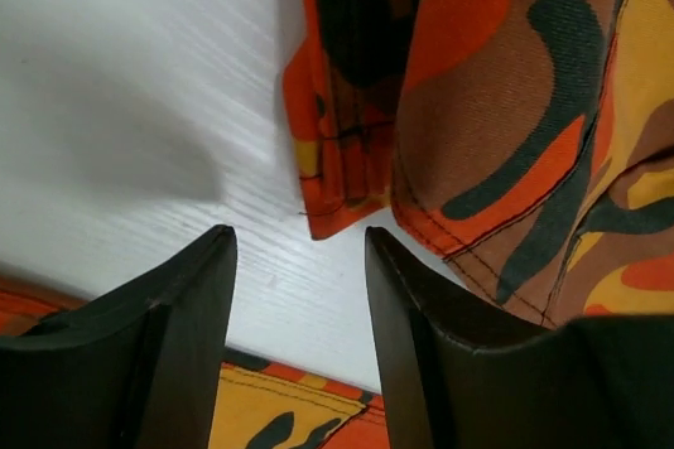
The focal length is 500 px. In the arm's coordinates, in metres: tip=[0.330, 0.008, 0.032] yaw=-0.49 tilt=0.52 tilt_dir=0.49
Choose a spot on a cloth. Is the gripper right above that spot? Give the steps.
Cloth: pixel (500, 76)
Where the gripper would land: (284, 208)
Gap right in the picture ≈ 0.038 m
Gap up in the picture ≈ 0.053 m
Picture right, in the arm's axes = (cos(yaw), sin(yaw)) = (cos(-0.49), sin(-0.49)) = (0.882, -0.471)
Picture up, in the arm's axes = (-sin(yaw), cos(yaw)) = (0.471, 0.882)
Move = gap right · picture right + gap up · picture up = 0.038 · (0.882, -0.471) + 0.053 · (0.471, 0.882) = (0.058, 0.029) m
Target = tip + move = (0.330, 0.008) + (0.058, 0.029) = (0.388, 0.037) m
Length of the move = √(0.058² + 0.029²) = 0.065 m
Lined up (within 0.02 m)? 0.065 ≥ 0.02, so no
